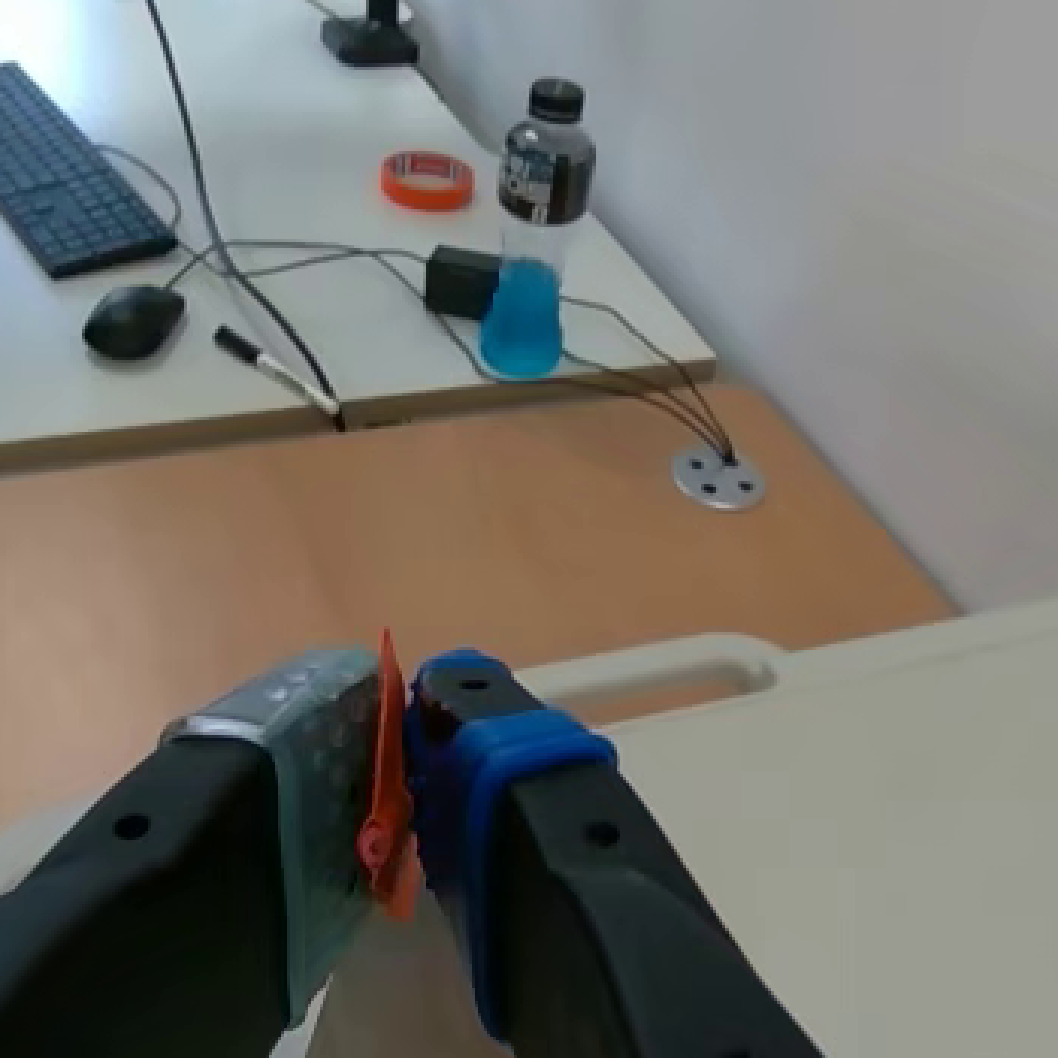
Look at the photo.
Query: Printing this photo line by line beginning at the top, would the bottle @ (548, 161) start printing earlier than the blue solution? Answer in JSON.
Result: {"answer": "yes"}
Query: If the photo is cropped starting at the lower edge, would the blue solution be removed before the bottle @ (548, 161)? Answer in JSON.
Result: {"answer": "yes"}
